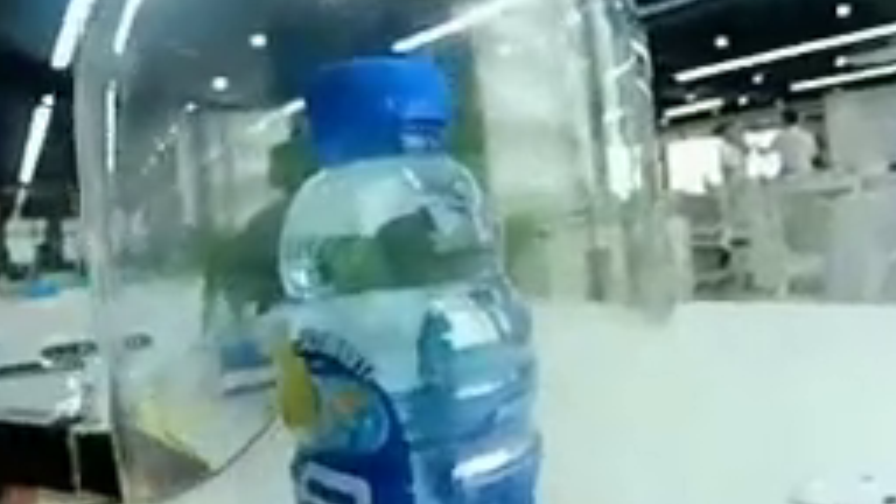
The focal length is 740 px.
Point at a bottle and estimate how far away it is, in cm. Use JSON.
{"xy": [404, 383], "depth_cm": 16.7}
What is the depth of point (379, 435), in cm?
16.6
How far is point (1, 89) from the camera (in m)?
5.123
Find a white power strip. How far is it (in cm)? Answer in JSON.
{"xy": [880, 502], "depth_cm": 33.9}
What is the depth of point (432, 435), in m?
0.167
